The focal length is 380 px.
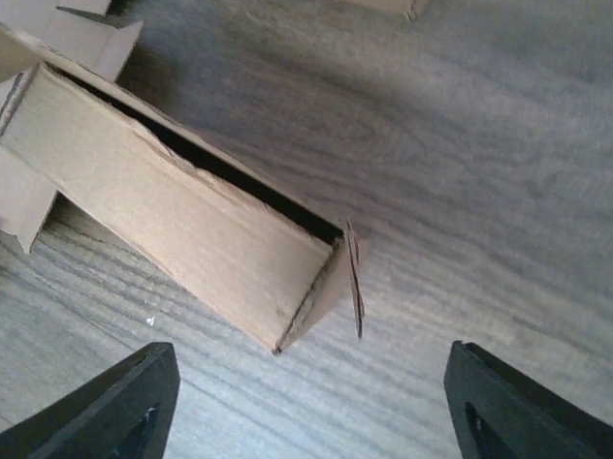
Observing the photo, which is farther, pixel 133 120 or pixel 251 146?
pixel 251 146

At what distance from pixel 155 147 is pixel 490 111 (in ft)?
0.665

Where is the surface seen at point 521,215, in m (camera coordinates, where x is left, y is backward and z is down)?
(-0.130, -0.227, -0.009)

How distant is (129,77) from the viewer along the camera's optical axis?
29.0cm

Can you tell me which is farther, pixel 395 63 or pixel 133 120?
pixel 395 63

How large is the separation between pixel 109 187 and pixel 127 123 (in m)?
0.030

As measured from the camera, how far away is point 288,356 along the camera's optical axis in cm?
23.6

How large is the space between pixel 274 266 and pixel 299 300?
0.054 ft

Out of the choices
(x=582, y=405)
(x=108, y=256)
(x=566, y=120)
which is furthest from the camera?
(x=108, y=256)

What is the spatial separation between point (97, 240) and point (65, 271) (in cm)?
3.3

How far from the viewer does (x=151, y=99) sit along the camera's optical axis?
28.4 cm

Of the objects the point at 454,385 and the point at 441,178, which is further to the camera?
the point at 441,178

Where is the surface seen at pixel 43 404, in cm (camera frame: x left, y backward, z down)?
(18.1, -25.7, 12.1)

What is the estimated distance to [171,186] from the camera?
0.161 metres

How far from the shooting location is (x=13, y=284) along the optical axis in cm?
27.6

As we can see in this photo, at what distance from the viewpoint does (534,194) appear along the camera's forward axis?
0.228m

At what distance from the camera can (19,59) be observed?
17.0cm

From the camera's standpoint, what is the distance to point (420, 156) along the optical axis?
0.243 meters

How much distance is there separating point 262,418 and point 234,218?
145 mm

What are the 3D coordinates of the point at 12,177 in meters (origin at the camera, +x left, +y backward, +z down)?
(0.228, -0.289, -0.040)

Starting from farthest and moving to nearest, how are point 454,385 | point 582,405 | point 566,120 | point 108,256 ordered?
1. point 108,256
2. point 566,120
3. point 582,405
4. point 454,385

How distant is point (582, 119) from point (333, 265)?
198mm

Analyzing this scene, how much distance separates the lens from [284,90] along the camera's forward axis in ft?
0.874
